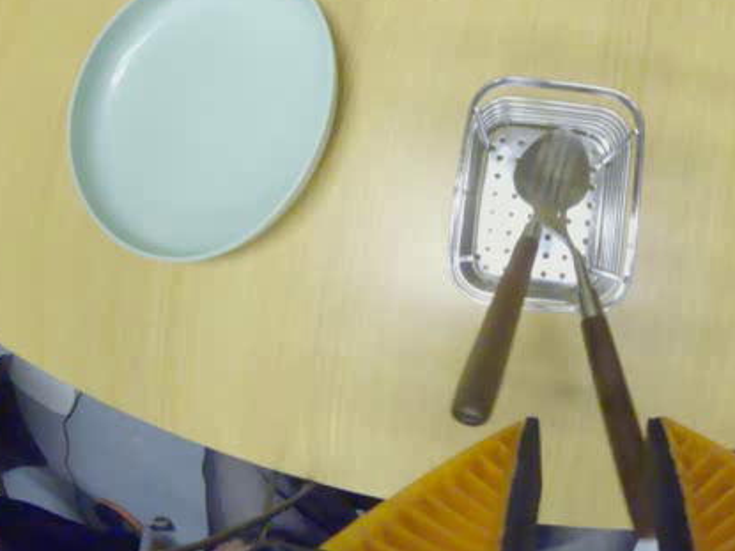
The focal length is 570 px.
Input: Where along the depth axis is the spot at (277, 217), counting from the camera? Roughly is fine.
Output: Approx. 33 cm.
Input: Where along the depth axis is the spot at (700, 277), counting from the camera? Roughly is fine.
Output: Approx. 29 cm.
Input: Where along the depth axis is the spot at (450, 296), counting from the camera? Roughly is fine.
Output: Approx. 33 cm.
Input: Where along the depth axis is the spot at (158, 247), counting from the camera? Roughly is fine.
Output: Approx. 36 cm.
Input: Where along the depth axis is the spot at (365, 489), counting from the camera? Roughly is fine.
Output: Approx. 36 cm.
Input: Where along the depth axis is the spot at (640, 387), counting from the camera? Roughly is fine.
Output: Approx. 30 cm.
